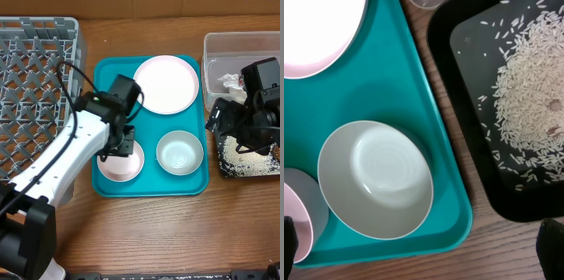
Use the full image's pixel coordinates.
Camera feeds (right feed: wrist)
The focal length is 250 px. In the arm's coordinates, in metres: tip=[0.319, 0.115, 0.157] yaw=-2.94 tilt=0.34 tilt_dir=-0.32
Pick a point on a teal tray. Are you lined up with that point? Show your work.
Teal tray: pixel (437, 156)
Spot straight below the gripper: (464, 138)
Offset right in the picture ≈ -0.028 m
Offset up in the picture ≈ -0.026 m
Picture right, in the arm's axes = (cos(yaw), sin(yaw)) = (cos(-2.94), sin(-2.94)) = (-0.980, -0.200)
Picture up, in the arm's axes = (-sin(yaw), cos(yaw)) = (0.200, -0.980)
Move = offset right * picture right + offset up * picture up = -0.028 * (-0.980, -0.200) + (-0.026) * (0.200, -0.980) = (0.022, 0.031) m
Goal = tip + move = (0.319, 0.115) + (0.022, 0.031) = (0.341, 0.146) m
Length of the move = sqrt(0.022^2 + 0.031^2) = 0.038 m
Lined up (within 0.02 m)? 0.038 >= 0.02, so no
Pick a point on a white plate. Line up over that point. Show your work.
White plate: pixel (294, 35)
Spot straight below the gripper: (464, 138)
Offset right in the picture ≈ -0.189 m
Offset up in the picture ≈ 0.097 m
Picture right, in the arm's axes = (cos(yaw), sin(yaw)) = (cos(-2.94), sin(-2.94)) = (-0.980, -0.200)
Picture up, in the arm's axes = (-sin(yaw), cos(yaw)) = (0.200, -0.980)
Move = offset right * picture right + offset up * picture up = -0.189 * (-0.980, -0.200) + 0.097 * (0.200, -0.980) = (0.205, -0.057) m
Goal = tip + move = (0.319, 0.115) + (0.205, -0.057) = (0.524, 0.058) m
Length of the move = sqrt(0.205^2 + (-0.057)^2) = 0.213 m
Lined up to begin with (within 0.02 m)? 0.213 >= 0.02, so no
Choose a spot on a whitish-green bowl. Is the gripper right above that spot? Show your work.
Whitish-green bowl: pixel (375, 179)
Spot straight below the gripper: (464, 138)
Offset right in the picture ≈ -0.099 m
Offset up in the picture ≈ -0.060 m
Picture right, in the arm's axes = (cos(yaw), sin(yaw)) = (cos(-2.94), sin(-2.94)) = (-0.980, -0.200)
Picture up, in the arm's axes = (-sin(yaw), cos(yaw)) = (0.200, -0.980)
Move = offset right * picture right + offset up * picture up = -0.099 * (-0.980, -0.200) + (-0.060) * (0.200, -0.980) = (0.085, 0.079) m
Goal = tip + move = (0.319, 0.115) + (0.085, 0.079) = (0.404, 0.194) m
Length of the move = sqrt(0.085^2 + 0.079^2) = 0.116 m
Lined up (within 0.02 m)? 0.116 >= 0.02, so no
